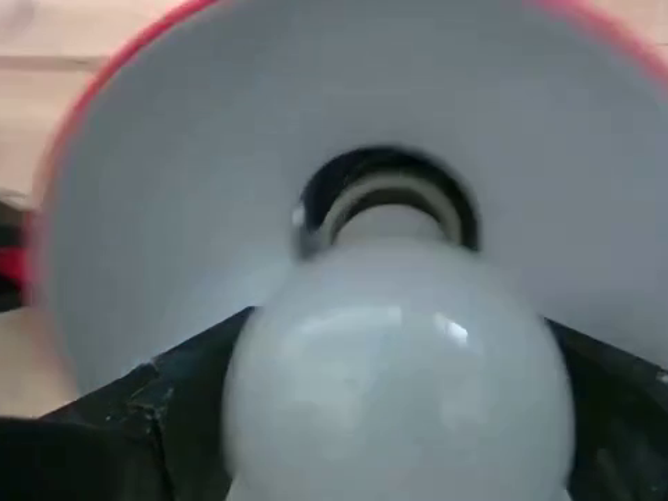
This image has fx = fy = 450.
The point at <231, 375> — depth, in centimeters?
=> 8.0
What's the camera's distance to the lightbulb @ <393, 376>, in centimeters?
=> 7.1
Need the farther of the point at <401, 315> and the point at <43, 262> from the camera.
=> point at <43, 262>
Given 4.9 cm, is the point at <173, 355> nearer the camera than that?
=> No.
Compute the depth of the point at <518, 433> in camera coordinates. Report lengths in centimeters.
=> 7.0
How far is the point at <22, 226> from me, looking through this camera, in centimeters?
=> 20.8
